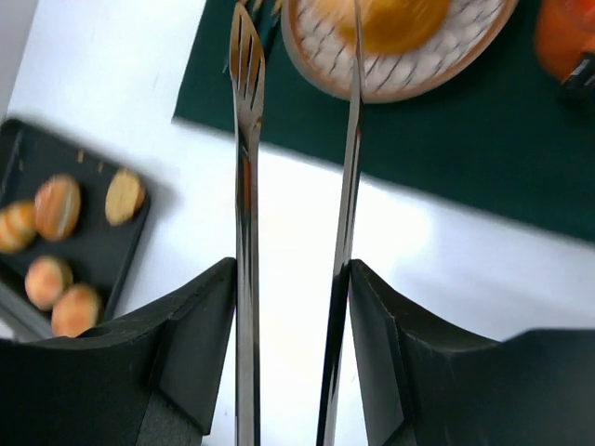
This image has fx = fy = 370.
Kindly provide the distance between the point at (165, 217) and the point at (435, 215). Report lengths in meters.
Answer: 0.314 meters
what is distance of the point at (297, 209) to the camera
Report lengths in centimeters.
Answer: 38.0 centimeters
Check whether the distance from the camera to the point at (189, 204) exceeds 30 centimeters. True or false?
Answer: true
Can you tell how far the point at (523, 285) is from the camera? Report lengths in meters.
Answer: 0.295 meters
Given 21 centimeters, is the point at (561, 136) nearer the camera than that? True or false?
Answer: false
